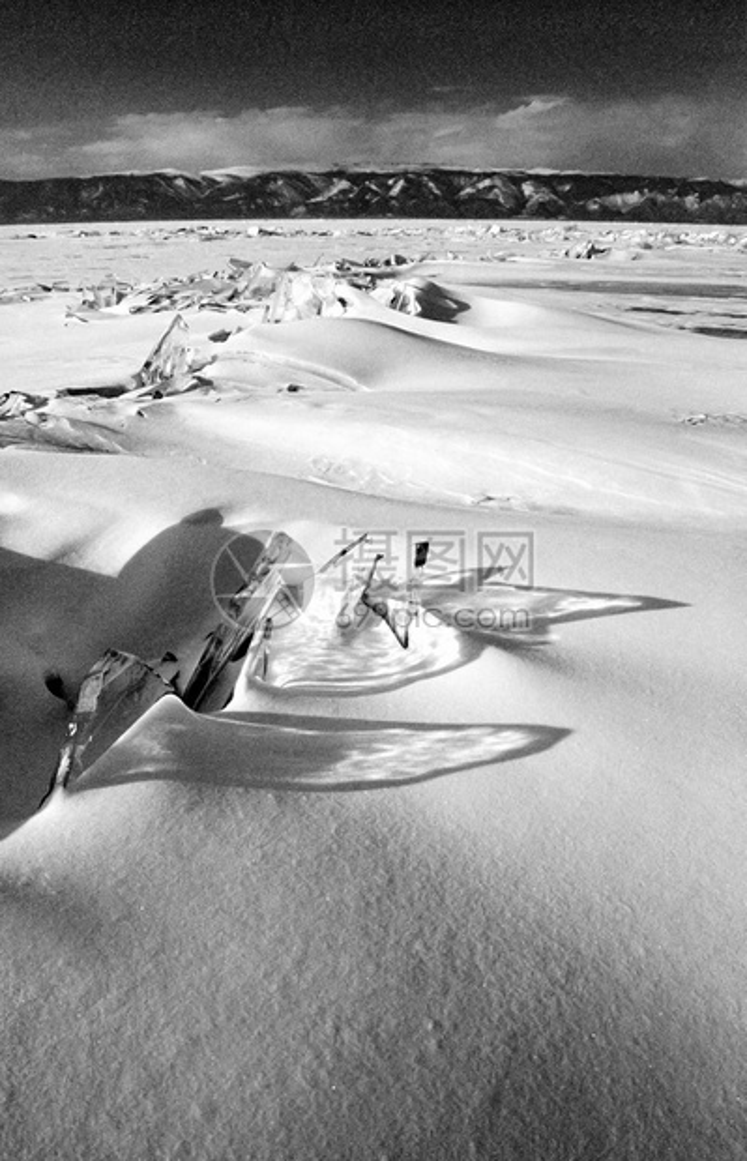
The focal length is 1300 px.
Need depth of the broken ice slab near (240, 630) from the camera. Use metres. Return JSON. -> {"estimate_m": 4.88}
